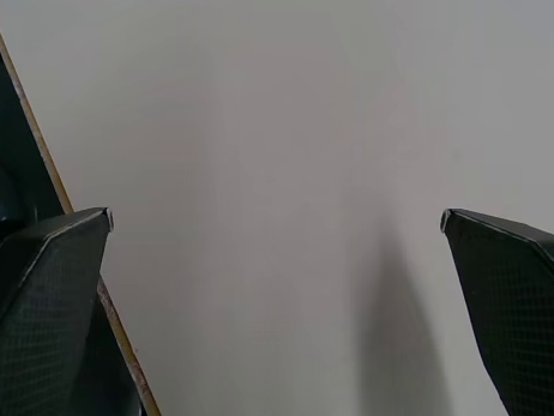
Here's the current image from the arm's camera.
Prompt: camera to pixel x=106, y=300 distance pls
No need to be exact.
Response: 10 centimeters

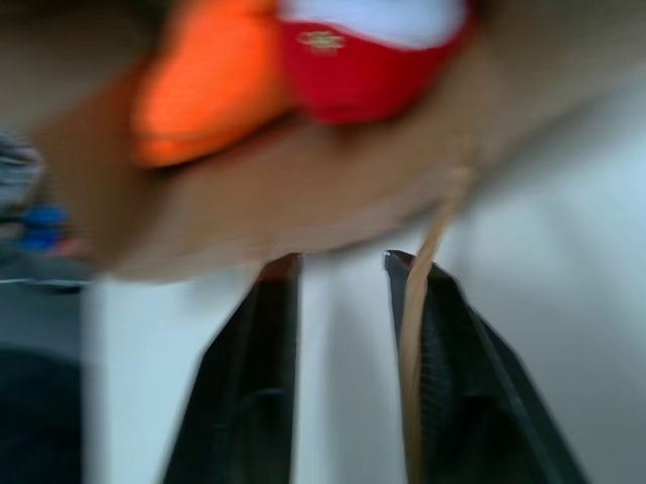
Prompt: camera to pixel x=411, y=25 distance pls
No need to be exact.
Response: 11 centimeters

